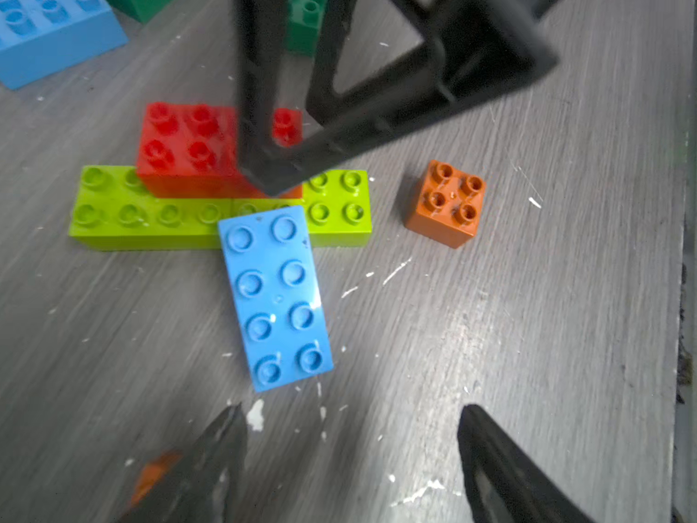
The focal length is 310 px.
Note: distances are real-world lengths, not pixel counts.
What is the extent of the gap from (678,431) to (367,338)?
169 millimetres

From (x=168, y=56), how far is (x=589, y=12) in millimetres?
326

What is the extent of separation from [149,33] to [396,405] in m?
0.239

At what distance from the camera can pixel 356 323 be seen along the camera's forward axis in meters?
0.151

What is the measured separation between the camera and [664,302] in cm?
18.2

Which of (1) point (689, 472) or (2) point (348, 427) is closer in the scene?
(2) point (348, 427)

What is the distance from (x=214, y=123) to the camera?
0.397 feet

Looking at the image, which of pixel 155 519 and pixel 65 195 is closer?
pixel 155 519

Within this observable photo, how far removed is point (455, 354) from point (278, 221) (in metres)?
0.105

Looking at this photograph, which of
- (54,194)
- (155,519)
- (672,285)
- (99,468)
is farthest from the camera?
(672,285)

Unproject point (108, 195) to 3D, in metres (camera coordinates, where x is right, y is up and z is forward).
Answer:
(-0.101, 0.026, 0.129)

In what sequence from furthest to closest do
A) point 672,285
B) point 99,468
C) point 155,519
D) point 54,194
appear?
point 672,285 → point 54,194 → point 99,468 → point 155,519

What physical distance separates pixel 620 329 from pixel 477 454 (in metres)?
0.151

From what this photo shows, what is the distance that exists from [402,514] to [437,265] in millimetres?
105

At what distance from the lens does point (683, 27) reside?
0.869 ft

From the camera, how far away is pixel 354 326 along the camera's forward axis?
0.150 metres

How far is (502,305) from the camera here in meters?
0.166

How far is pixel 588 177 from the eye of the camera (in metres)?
0.200

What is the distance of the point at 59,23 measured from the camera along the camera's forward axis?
0.151 metres

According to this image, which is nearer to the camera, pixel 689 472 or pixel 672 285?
pixel 689 472

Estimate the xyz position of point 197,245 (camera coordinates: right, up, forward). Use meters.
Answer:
(-0.070, 0.007, 0.144)

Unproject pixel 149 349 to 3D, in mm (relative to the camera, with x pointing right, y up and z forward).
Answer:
(-86, -35, 134)

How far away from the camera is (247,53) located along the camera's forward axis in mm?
71
